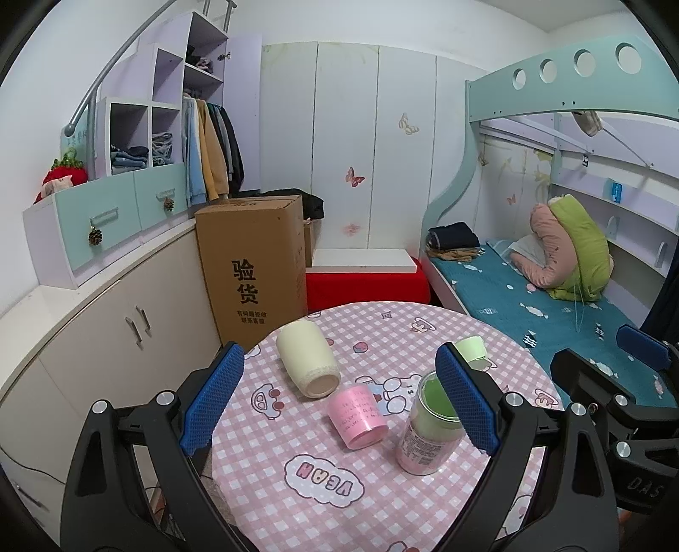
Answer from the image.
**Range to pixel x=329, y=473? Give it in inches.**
It's roughly 9.5 inches from the lens.

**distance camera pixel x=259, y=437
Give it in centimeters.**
It's 28.1 centimeters away.

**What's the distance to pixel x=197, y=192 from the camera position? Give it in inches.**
41.9 inches from the camera.

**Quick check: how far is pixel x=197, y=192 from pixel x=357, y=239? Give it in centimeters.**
About 109.1 centimeters apart.

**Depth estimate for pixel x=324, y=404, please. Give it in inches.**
13.5 inches from the camera.

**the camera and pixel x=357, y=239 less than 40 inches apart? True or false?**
False.

